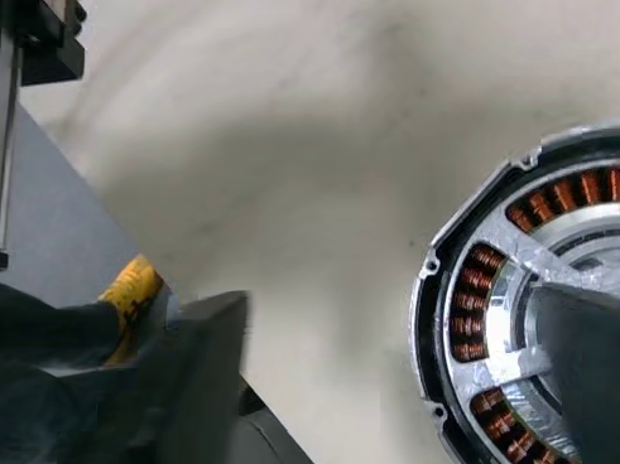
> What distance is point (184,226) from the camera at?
22.0 centimeters
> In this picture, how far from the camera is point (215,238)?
21.1 centimeters
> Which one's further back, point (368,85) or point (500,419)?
point (368,85)
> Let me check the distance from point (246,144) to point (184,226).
4.5 centimeters
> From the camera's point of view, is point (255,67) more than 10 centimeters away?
yes
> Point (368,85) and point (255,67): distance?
5.5 centimeters
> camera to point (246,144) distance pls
21.1 centimeters
